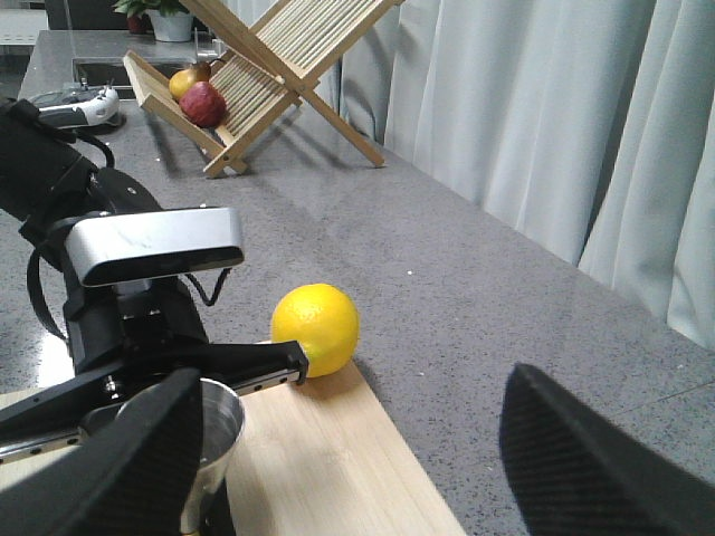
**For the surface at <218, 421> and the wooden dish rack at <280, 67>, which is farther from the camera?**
the wooden dish rack at <280, 67>

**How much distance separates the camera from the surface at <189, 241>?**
24.2 centimetres

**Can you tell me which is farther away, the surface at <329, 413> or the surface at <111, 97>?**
the surface at <111, 97>

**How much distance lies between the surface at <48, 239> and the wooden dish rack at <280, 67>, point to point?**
55.9 centimetres

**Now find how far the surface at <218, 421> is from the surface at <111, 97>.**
96.8 centimetres

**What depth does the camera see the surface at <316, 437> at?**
35.8 centimetres

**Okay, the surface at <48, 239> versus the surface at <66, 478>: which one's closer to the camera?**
the surface at <66, 478>

